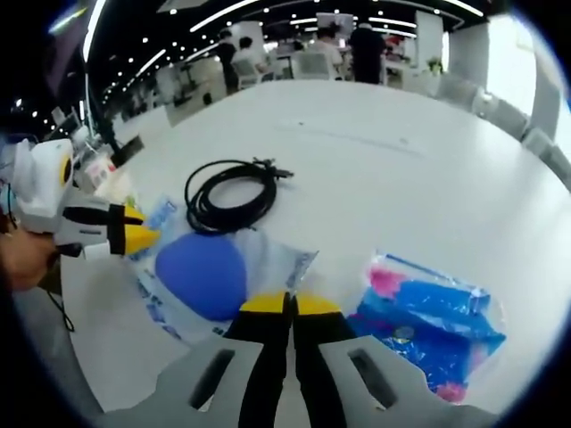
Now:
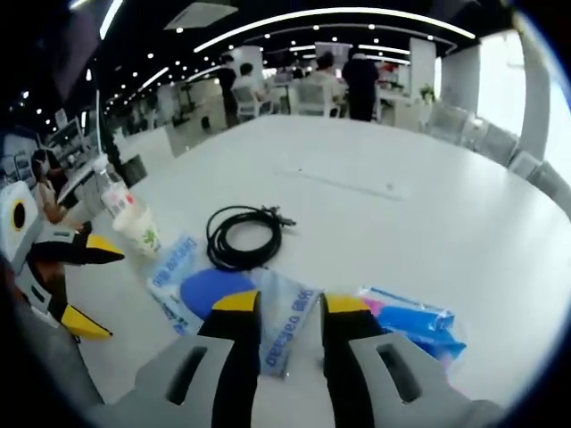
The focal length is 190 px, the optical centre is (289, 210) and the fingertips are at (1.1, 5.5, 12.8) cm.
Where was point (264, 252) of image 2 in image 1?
[253, 210]
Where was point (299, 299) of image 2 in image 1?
[294, 266]
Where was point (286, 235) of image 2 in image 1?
[281, 189]
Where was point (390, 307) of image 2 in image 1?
[411, 281]
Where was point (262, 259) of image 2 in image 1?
[251, 218]
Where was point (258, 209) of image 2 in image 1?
[248, 162]
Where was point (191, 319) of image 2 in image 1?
[166, 298]
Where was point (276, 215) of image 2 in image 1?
[269, 167]
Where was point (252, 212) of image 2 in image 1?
[241, 166]
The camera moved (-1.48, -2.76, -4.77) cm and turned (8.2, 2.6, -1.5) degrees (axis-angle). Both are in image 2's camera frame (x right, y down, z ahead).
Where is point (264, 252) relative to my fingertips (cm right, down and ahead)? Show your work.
Match in image 1: (253, 210)
Lens distortion: small
Without the rotation = (253, 210) rotated by (-8.2, -2.6, 1.5) degrees = (243, 236)
Disparity in x = 243 - 264 = -21 px
Pixels from centre = 243 - 289 = -46 px
Depth = (focal length * move right - pixels from centre * move ahead) / disparity = (190 * (-1.48) - (-46) * (-4.77)) / (-21) = (-281.2 - 219.42) / (-21) = -500.62 / (-21) = 23.8 cm
Right of the camera = (x - centre x) * depth / focal length = (264 - 289) * 23.8 / 190 = -3.1 cm
Down from the camera = (y - centre y) * depth / focal length = (252 - 210) * 23.8 / 190 = 5.3 cm
From the fingertips = (right, down, depth) - fingertips = (-3.1, 5.3, 23.8) - (1.1, 5.5, 12.8) = (-4.2, -0.2, 11.0) cm
Between the fingers? no
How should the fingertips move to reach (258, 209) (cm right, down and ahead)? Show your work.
Match in image 1: (248, 162)
Lens distortion: too large to triangulate
Depth by eye: about 30.2 cm
Right of the camera = (x - centre x) * depth / focal length = (258 - 289) * 30.2 / 190 = -4.9 cm
Down from the camera = (y - centre y) * depth / focal length = (209 - 210) * 30.2 / 190 = -0.2 cm
From the fingertips = (right, down, depth) - fingertips = (-4.9, -0.2, 30.2) - (1.1, 5.5, 12.8) = (-6.0, -5.7, 17.4) cm
Between the fingers? no
